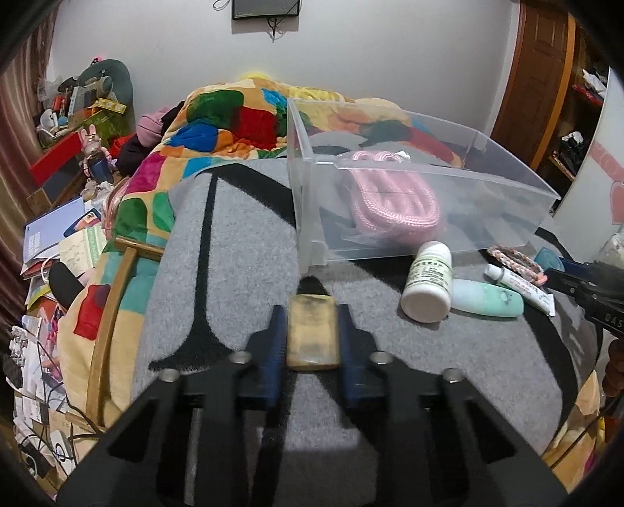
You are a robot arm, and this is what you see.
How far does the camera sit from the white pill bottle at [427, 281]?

around 118 mm

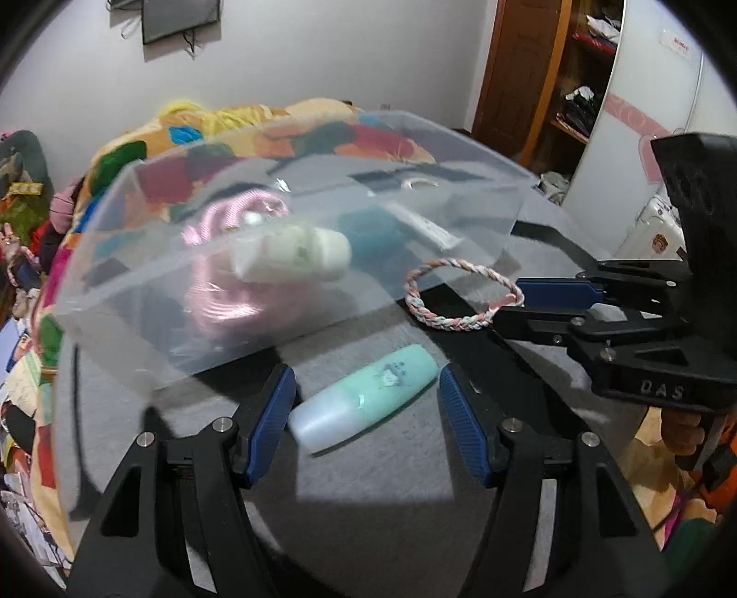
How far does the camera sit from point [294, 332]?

around 142 mm

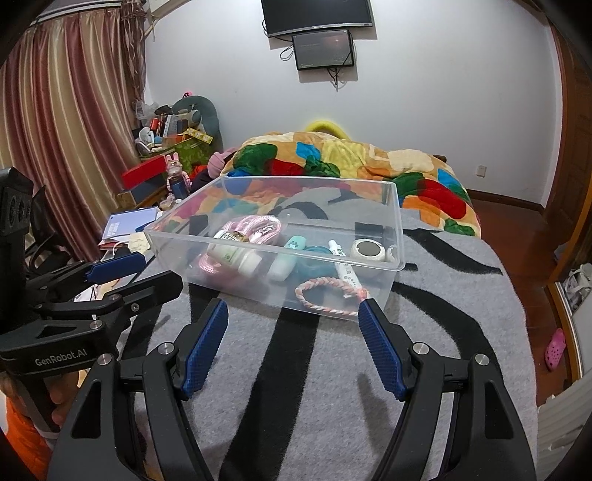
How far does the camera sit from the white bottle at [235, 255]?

around 190 mm

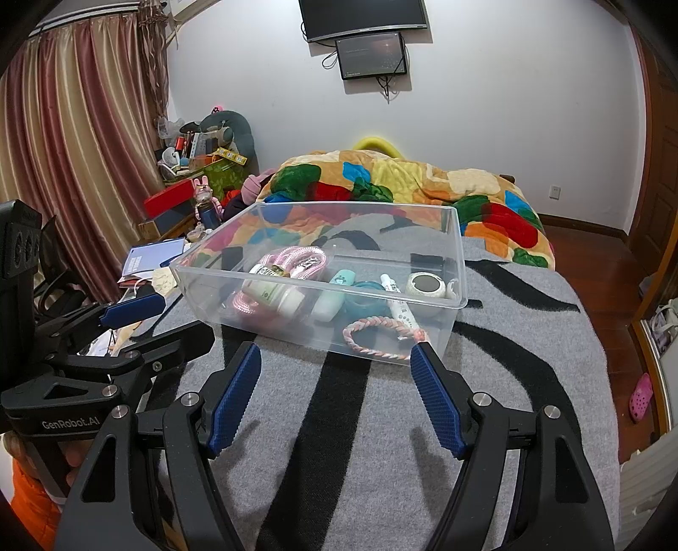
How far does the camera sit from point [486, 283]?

around 255 mm

